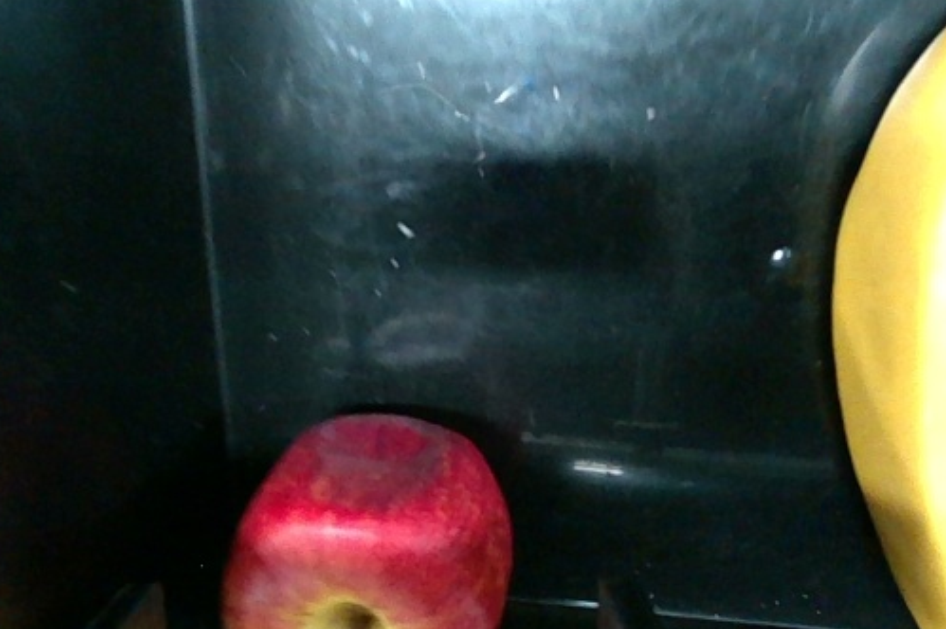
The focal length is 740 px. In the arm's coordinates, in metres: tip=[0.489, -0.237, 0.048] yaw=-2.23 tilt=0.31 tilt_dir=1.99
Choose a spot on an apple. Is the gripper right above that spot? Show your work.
Apple: at (366, 599)
Where the gripper would land: (386, 596)
Error right in the image ≈ -0.002 m
Error up in the image ≈ 0.007 m
Image right, in the arm's axes = (cos(yaw), sin(yaw)) = (cos(-2.23), sin(-2.23)) = (-0.612, -0.790)
Image up, in the arm's axes = (-sin(yaw), cos(yaw)) = (0.790, -0.612)
Move = error right × image right + error up × image up = -0.002 × (-0.612, -0.790) + 0.007 × (0.790, -0.612) = (0.007, -0.003) m
Goal = tip + move = (0.489, -0.237) + (0.007, -0.003) = (0.496, -0.240) m
Distance to move = √(0.007² + (-0.003)²) = 0.008 m
Lined up (within 0.02 m)? 0.008 < 0.02, so yes
